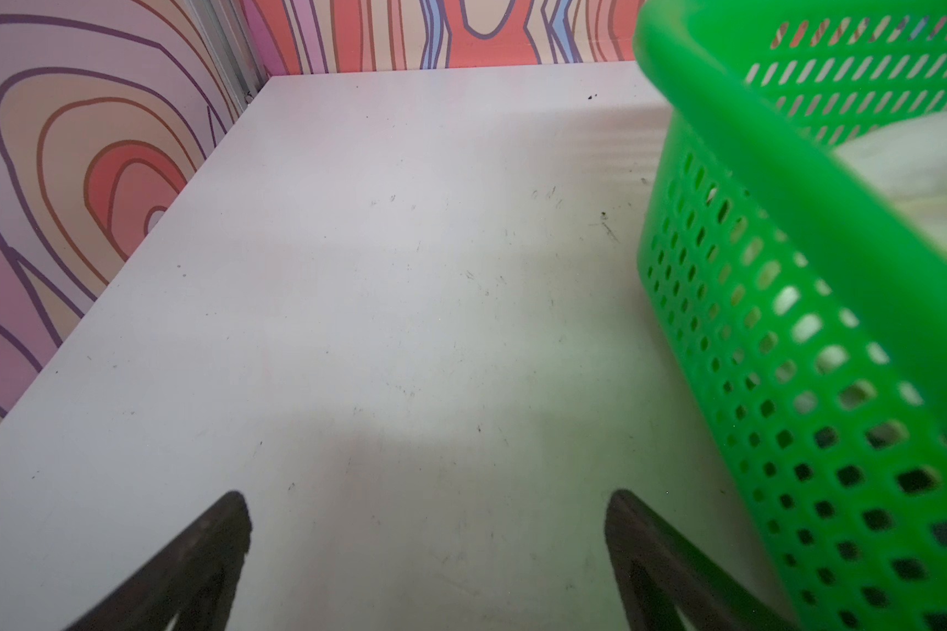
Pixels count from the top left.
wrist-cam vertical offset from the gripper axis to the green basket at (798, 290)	4.8 cm up
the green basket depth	9.6 cm
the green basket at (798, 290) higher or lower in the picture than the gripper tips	higher
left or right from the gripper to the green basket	right
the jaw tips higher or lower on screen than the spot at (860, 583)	higher
